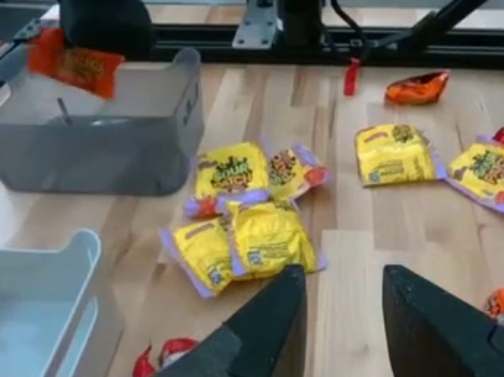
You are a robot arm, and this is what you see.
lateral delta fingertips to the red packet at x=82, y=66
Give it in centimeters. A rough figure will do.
left by 16 centimeters
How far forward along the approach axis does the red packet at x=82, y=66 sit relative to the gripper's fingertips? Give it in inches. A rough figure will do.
approximately 10 inches
